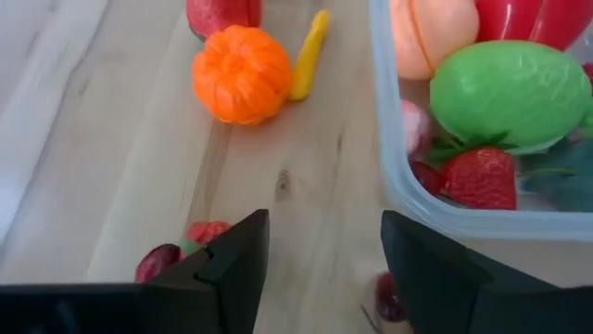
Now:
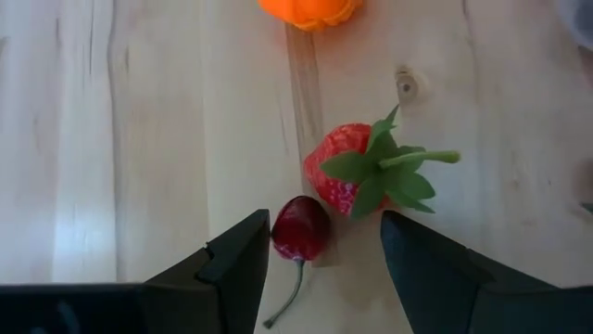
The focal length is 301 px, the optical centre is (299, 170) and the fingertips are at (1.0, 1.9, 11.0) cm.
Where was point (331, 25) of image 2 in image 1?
[244, 124]
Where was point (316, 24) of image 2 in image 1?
[231, 122]
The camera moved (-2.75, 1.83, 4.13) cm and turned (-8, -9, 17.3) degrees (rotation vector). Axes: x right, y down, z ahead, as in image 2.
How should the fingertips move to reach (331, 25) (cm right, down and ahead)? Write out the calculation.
Match in image 1: (244, 124)
Lens distortion: small
Without the rotation = (244, 124) rotated by (8, 9, -17.3) degrees = (273, 93)
Shift in y = 93 - 25 = 68 px
Pixels from centre = 93 - 170 = -77 px
Depth = (focal length × move down - pixels from centre × move ahead) / shift = (301 × 1.83 - (-77) × 4.13) / 68 = (550.83 - (-318.01)) / 68 = 868.84 / 68 = 12.8 cm
Right of the camera = (x - centre x) × depth / focal length = (331 - 299) × 12.8 / 301 = 1.4 cm
Down from the camera = (y - centre y) × depth / focal length = (25 - 170) × 12.8 / 301 = -6.2 cm
Offset = (right, down, depth) - fingertips = (1.4, -6.2, 12.8) - (1.0, 1.9, 11.0) = (0.4, -8.1, 1.8) cm
If I closed now, would that point be between the fingertips? no
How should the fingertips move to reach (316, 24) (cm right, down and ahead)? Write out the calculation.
Match in image 1: (231, 122)
Lens distortion: small
Without the rotation = (231, 122) rotated by (8, 9, -17.3) degrees = (260, 96)
Shift in y = 96 - 24 = 72 px
Pixels from centre = 96 - 170 = -74 px
Depth = (focal length × move down - pixels from centre × move ahead) / shift = (301 × 1.83 - (-74) × 4.13) / 72 = (550.83 - (-305.62)) / 72 = 856.45 / 72 = 11.9 cm
Right of the camera = (x - centre x) × depth / focal length = (316 - 299) × 11.9 / 301 = 0.7 cm
Down from the camera = (y - centre y) × depth / focal length = (24 - 170) × 11.9 / 301 = -5.8 cm
Offset = (right, down, depth) - fingertips = (0.7, -5.8, 11.9) - (1.0, 1.9, 11.0) = (-0.3, -7.7, 0.9) cm
If I closed now, would that point be between the fingertips? no
